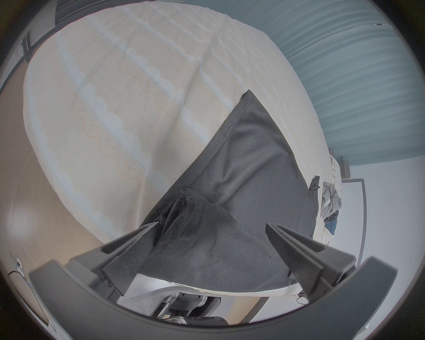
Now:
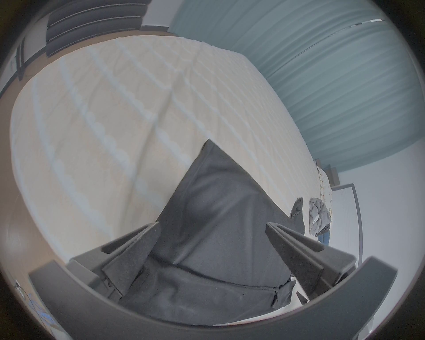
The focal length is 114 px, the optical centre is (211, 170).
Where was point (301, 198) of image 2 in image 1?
[318, 177]
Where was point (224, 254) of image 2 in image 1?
[259, 208]
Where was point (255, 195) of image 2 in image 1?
[285, 155]
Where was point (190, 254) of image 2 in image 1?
[231, 200]
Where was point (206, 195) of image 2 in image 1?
[247, 140]
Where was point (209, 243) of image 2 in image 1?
[249, 191]
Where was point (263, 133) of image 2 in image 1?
[289, 104]
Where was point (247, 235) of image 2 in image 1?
[278, 193]
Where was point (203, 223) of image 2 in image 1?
[244, 167]
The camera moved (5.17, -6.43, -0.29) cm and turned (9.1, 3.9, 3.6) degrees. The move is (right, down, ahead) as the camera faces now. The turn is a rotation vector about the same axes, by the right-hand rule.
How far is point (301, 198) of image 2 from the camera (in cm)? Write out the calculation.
Match in image 1: (318, 177)
Lens distortion: too large to triangulate
Estimated depth ≈ 42.6 cm
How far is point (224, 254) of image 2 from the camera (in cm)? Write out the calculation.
Match in image 1: (259, 208)
Lens distortion: too large to triangulate
Estimated depth ≈ 17.7 cm
